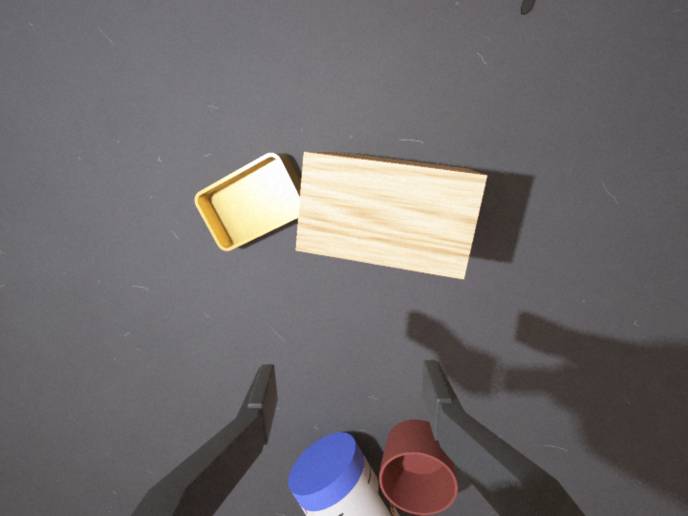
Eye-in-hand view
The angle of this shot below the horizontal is 71 degrees.
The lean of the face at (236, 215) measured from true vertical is 90 degrees.
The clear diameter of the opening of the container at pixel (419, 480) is 5.3 centimeters.
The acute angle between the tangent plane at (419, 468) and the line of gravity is 89 degrees.
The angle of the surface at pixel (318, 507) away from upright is 88 degrees.
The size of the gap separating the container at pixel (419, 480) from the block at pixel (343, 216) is 14.4 centimeters.
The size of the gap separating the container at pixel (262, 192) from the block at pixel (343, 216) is 1.4 centimeters.
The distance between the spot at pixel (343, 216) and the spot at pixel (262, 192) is 10.4 centimeters.
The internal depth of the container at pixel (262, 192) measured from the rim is 1.5 centimeters.
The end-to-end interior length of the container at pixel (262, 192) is 7.0 centimeters.
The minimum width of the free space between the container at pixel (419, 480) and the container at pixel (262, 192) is 18.4 centimeters.
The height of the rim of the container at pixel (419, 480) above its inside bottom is 3.4 centimeters.
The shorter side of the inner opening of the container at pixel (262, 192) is 4.3 centimeters.
